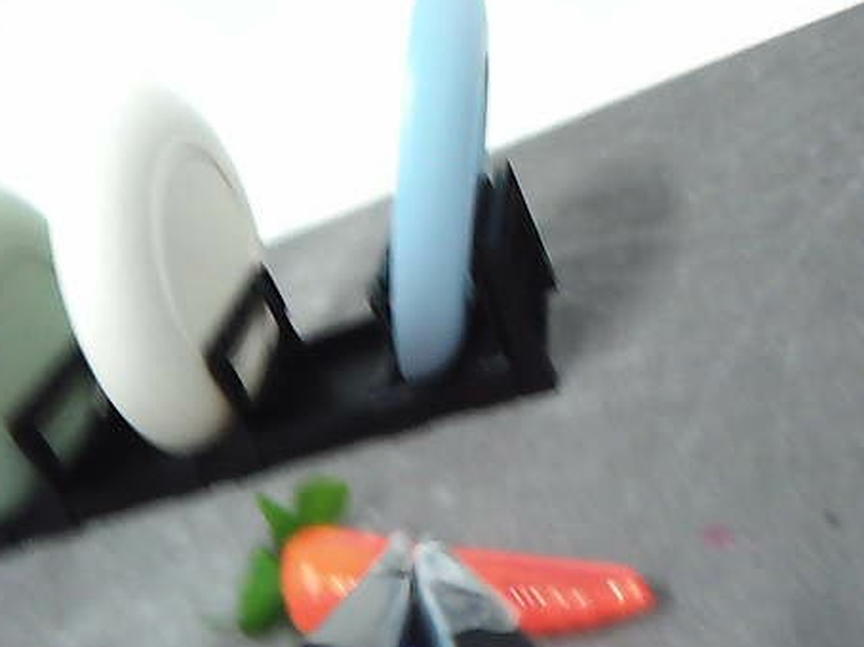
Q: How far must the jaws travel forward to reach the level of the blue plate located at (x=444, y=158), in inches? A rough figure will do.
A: 10 in
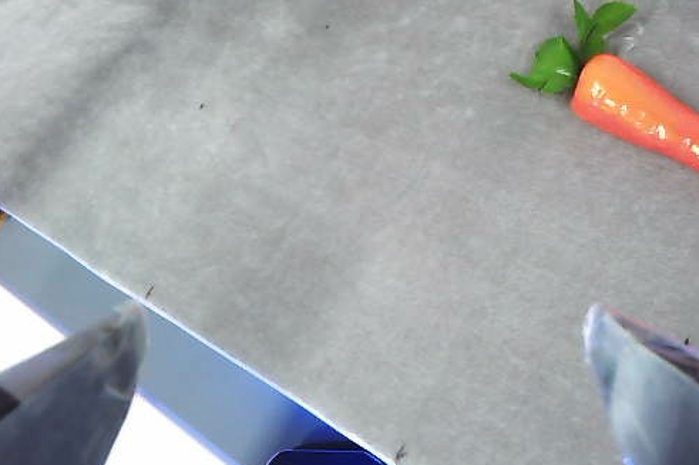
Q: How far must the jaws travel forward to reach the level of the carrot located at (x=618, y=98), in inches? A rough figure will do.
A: 10 in
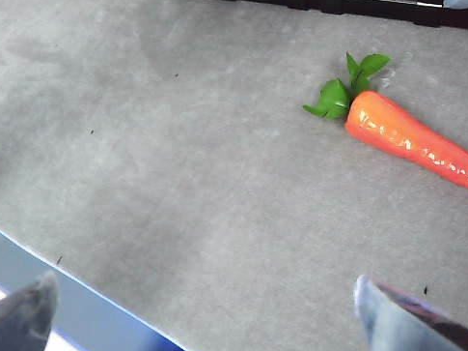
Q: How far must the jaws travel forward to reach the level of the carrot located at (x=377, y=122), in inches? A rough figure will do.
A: 10 in
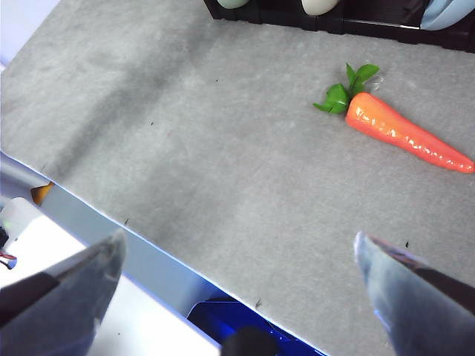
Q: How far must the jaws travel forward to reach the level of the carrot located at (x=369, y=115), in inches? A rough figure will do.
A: 10 in
